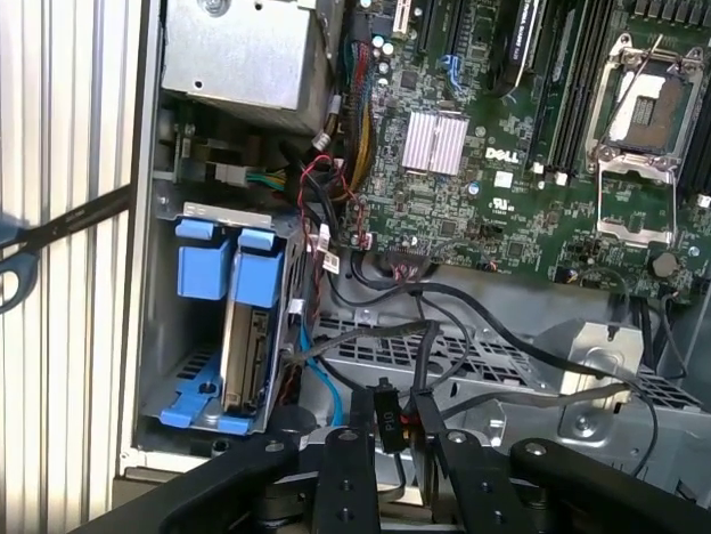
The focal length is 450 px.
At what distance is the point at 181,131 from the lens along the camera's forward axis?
23.1cm

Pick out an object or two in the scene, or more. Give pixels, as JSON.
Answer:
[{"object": "black wire plug", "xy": [382, 419]}]

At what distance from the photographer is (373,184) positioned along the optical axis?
0.357 meters

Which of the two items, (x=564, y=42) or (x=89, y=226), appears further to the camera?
(x=89, y=226)

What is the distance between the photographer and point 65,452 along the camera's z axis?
0.410 meters

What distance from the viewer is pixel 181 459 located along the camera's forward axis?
234 millimetres

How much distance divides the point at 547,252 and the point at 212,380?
278 millimetres

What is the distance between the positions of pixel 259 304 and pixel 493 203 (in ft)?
0.714

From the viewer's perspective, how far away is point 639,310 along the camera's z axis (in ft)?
1.274

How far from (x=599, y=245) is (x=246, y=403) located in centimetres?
29.6

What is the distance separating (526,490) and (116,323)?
0.389 m

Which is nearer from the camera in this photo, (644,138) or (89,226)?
(644,138)

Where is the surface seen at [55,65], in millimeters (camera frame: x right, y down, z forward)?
(-238, -160, 355)

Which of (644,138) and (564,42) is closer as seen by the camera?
(564,42)

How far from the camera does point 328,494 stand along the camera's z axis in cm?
7.9

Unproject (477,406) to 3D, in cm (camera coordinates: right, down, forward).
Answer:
(7.7, 8.8, 28.4)

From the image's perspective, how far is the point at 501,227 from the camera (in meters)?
0.366

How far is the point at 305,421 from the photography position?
0.280 m
